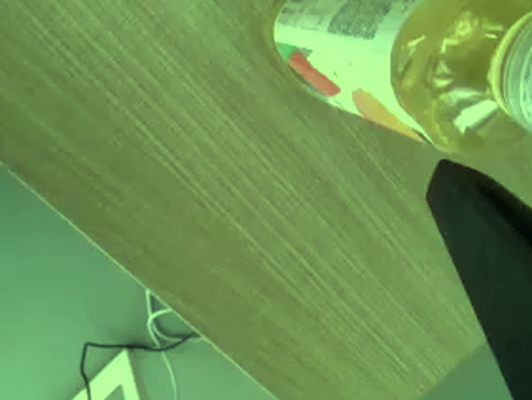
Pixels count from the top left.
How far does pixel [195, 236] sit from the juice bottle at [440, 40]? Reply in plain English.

Just about 0.191 meters.

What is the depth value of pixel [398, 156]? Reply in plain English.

0.394 meters from the camera.

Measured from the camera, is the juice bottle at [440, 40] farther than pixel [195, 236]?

No

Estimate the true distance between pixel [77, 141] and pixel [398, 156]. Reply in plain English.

Roughly 0.192 meters.

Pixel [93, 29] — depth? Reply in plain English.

Close to 0.302 meters.

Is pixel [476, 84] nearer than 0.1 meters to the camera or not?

No

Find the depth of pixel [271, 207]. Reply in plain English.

The camera is 0.375 meters from pixel [271, 207].

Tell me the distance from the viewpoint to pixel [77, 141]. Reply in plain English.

Looks like 0.318 meters.

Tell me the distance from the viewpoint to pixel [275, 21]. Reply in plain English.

The depth is 0.323 meters.

